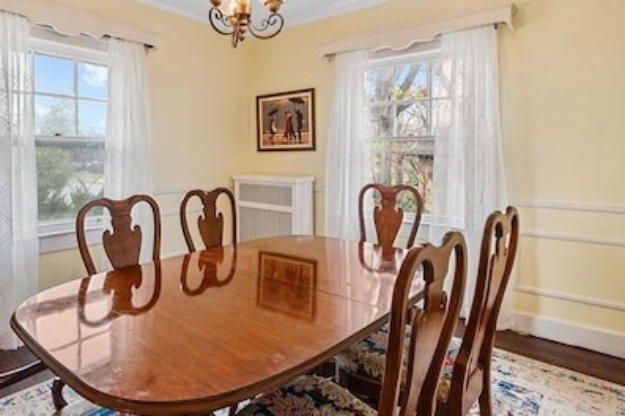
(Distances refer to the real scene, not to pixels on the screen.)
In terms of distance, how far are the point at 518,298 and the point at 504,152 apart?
3.31 feet

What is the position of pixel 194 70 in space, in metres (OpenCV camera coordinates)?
(-1.10, -1.29, 3.76)

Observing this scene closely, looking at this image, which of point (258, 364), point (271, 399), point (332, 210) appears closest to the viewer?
point (258, 364)

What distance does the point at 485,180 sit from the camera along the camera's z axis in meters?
3.15

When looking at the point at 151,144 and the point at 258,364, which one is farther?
the point at 151,144

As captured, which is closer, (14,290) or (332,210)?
(14,290)

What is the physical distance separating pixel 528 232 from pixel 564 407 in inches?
45.5

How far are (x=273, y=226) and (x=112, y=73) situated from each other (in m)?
1.93

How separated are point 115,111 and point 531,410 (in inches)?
123

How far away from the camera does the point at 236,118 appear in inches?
169

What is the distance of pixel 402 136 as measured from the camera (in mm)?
3571

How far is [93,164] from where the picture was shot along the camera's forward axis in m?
3.10

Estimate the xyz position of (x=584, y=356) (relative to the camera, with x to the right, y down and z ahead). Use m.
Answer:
(1.60, 0.87, 2.97)

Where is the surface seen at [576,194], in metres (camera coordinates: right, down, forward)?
(1.66, -0.11, 3.02)

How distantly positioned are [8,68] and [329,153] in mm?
2516

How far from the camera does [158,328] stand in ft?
4.15

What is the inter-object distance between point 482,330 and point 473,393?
0.95 ft

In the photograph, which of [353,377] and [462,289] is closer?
[462,289]

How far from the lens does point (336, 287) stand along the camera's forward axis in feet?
5.61

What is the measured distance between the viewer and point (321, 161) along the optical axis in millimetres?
4014

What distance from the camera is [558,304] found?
124 inches

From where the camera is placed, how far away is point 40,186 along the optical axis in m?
2.79

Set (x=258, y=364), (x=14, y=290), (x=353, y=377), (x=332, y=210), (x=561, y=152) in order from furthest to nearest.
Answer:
(x=332, y=210) > (x=561, y=152) > (x=14, y=290) > (x=353, y=377) > (x=258, y=364)
